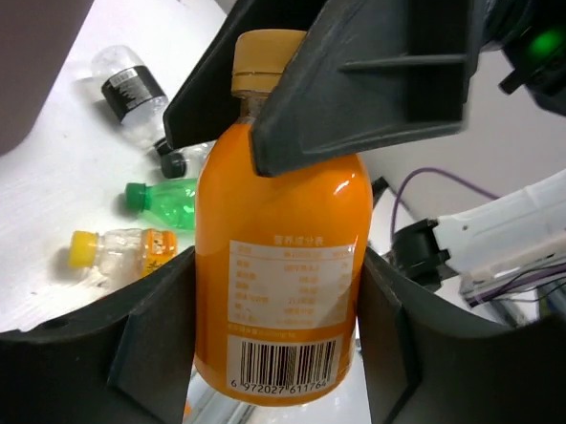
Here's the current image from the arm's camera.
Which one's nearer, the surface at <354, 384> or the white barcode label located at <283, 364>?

Should be the white barcode label located at <283, 364>.

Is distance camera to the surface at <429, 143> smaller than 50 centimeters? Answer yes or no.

No

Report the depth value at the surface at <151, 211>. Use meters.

About 0.404 meters.

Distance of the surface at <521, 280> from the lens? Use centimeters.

Close to 73.1 centimeters.

